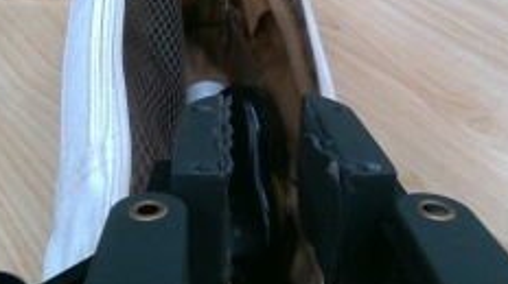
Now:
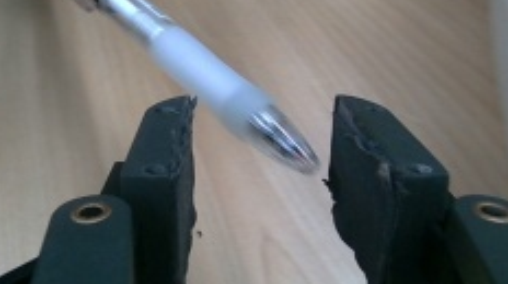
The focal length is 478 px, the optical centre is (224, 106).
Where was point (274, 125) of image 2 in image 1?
moved
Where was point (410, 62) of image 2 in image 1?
hidden
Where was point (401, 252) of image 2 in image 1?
on the gripper
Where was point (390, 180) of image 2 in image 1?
on the gripper
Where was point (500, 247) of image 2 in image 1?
on the gripper
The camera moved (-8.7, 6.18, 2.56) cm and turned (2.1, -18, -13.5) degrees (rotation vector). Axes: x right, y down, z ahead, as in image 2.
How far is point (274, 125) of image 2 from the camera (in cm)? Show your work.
In image 1: it moved, so can't triangulate
Depth ≈ 9.1 cm
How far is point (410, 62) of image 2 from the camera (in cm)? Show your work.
In image 1: hidden, so can't triangulate
Depth ≈ 22.7 cm
